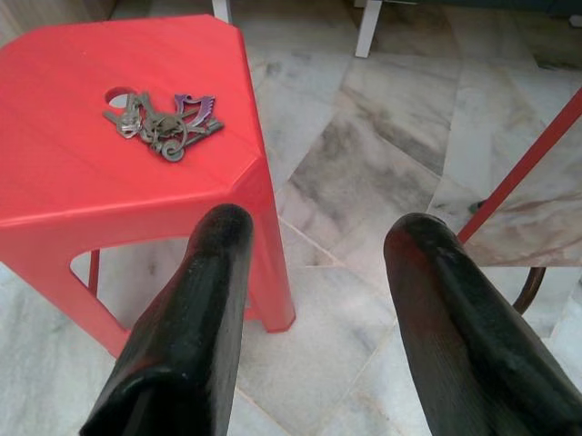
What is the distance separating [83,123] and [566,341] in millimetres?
890

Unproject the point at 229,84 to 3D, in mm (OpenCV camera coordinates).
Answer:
(-65, -140, 383)

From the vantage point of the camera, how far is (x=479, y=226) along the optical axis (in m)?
0.438

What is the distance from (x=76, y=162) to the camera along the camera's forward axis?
0.327m

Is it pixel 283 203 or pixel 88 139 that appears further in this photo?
pixel 283 203

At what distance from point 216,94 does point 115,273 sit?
0.529 meters

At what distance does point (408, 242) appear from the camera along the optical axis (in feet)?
0.299

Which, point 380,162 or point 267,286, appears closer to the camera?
point 267,286

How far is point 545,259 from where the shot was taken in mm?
502

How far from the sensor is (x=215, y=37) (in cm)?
42.1

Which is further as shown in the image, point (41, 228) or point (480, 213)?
point (480, 213)

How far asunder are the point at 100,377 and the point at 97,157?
0.503 metres

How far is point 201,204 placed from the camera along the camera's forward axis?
32.0 cm

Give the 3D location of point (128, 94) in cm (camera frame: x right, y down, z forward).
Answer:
(-16.0, -12.2, 36.3)

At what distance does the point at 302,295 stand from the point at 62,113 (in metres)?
0.529

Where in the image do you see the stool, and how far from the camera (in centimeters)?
(55,182), 31.6 centimeters

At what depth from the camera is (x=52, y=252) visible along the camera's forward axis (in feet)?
1.076

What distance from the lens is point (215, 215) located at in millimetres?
97
